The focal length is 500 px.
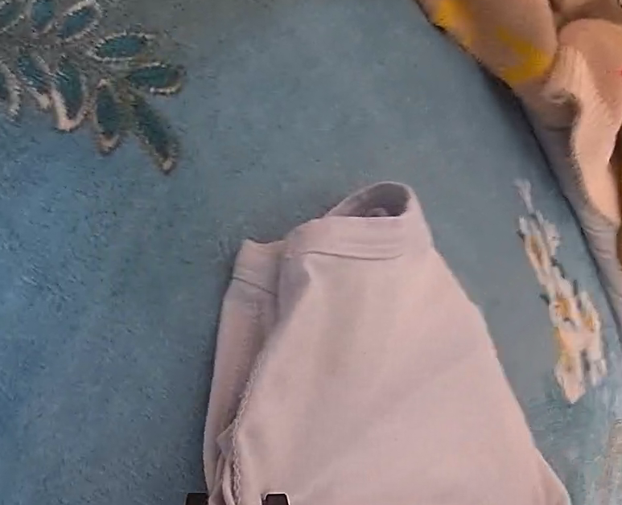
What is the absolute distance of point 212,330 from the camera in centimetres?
14.5

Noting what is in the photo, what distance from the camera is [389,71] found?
0.271 meters

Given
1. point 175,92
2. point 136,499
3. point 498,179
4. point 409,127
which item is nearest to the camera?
point 136,499

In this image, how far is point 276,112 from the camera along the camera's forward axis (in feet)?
0.636

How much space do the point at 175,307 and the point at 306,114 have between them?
10.9cm

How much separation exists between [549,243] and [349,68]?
0.249m

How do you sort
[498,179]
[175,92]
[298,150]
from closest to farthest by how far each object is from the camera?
[175,92] < [298,150] < [498,179]

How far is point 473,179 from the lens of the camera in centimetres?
30.8

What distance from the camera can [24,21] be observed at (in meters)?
0.129

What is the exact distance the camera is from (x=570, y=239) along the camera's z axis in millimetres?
442

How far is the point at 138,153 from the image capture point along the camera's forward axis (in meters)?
0.145

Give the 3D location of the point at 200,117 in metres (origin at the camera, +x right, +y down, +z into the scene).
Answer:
(-0.036, -0.049, 0.166)

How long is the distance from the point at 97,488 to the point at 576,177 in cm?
45.2

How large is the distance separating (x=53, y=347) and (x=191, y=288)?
4.6cm

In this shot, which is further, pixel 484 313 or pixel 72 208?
pixel 484 313

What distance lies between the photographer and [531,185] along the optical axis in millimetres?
395

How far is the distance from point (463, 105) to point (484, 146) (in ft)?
0.107

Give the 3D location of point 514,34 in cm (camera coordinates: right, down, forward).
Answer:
(16.2, -17.8, 34.0)

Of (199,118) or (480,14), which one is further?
(480,14)

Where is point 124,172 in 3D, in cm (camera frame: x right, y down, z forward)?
(-5.4, -2.6, 13.9)

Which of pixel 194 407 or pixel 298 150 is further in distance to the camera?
pixel 298 150

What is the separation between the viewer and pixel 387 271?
181 millimetres

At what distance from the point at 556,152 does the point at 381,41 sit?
0.238 meters
